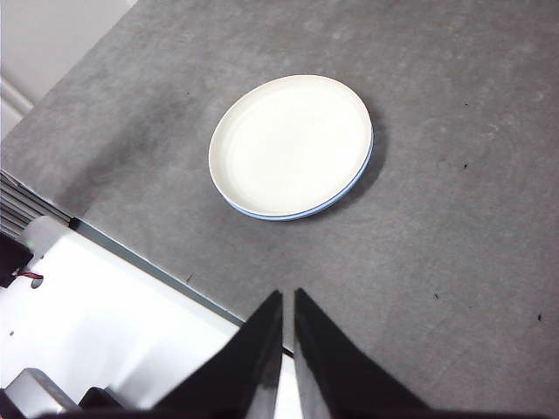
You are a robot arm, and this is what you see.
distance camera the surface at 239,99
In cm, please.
54.1 cm
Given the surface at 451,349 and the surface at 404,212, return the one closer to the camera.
the surface at 451,349
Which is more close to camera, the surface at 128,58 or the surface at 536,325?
the surface at 536,325
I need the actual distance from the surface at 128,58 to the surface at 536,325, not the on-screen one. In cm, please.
75.2 cm
